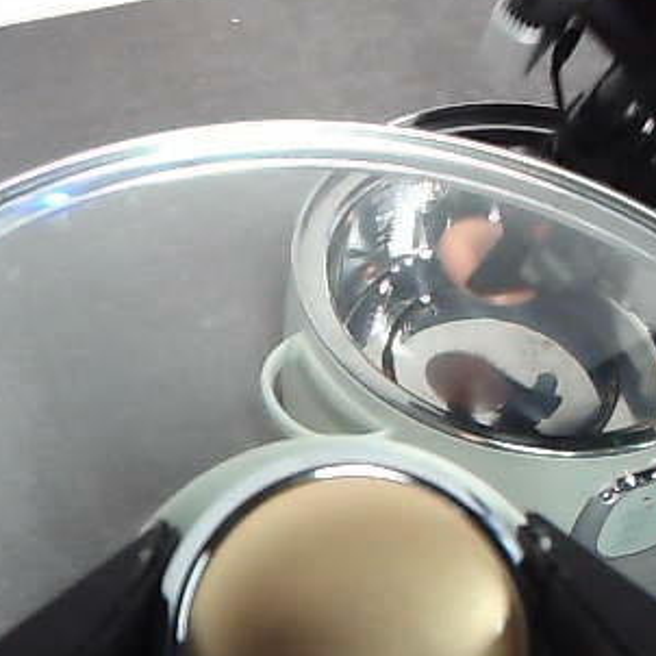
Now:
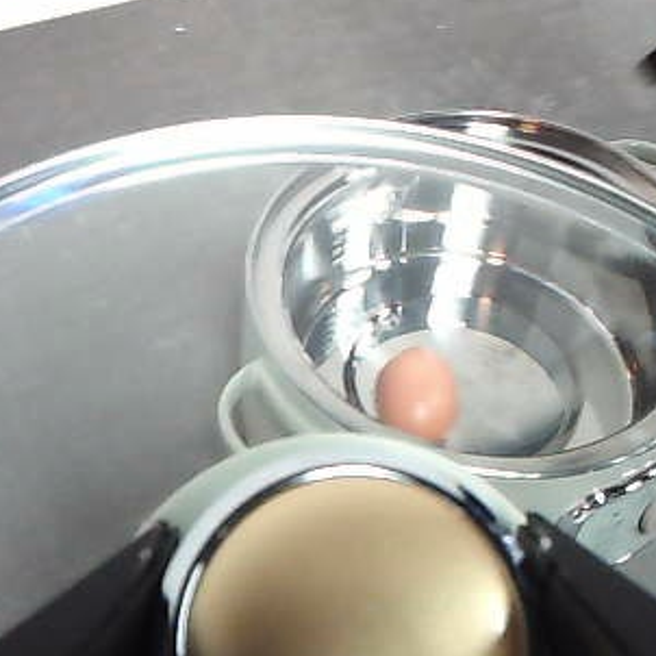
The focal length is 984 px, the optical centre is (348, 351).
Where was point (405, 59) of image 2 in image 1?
[455, 57]
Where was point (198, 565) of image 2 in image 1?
moved
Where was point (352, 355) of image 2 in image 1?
[393, 337]
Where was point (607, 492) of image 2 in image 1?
[638, 475]
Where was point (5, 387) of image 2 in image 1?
[55, 354]
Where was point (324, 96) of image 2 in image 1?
[374, 90]
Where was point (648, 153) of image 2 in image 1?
out of view
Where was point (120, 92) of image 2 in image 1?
[176, 78]
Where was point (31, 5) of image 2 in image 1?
out of view
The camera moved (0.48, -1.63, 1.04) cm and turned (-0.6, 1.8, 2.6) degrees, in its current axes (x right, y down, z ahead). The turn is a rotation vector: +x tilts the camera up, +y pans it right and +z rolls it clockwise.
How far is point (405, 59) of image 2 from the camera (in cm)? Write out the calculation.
Same point in image 1: (455, 57)
Lens distortion: small
Without the rotation = (455, 57) rotated by (0.6, -1.8, -2.6) degrees = (410, 43)
Shift in y = 43 - 59 = -16 px
Pixels from centre = 43 - 351 = -308 px
Depth = (focal length × move down - pixels from centre × move ahead) / shift = (984 × (-1.63) - (-308) × 1.04) / (-16) = (-1603.92 - (-320.32)) / (-16) = -1283.6 / (-16) = 80.2 cm
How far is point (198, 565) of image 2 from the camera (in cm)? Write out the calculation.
Same point in image 1: it moved, so can't triangulate
Depth ≈ 10.8 cm
